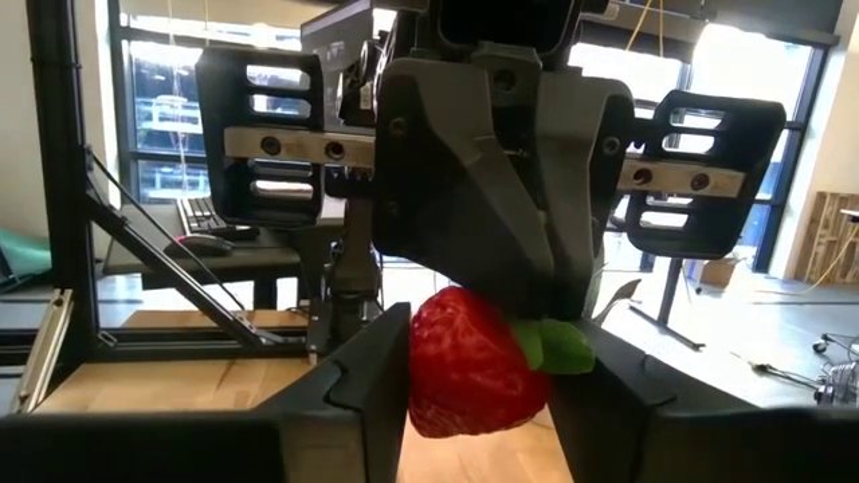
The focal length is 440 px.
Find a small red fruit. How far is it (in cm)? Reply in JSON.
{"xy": [478, 395], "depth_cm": 8.2}
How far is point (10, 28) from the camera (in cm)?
257.0
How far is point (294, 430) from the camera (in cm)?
3.8
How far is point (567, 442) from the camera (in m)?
0.084
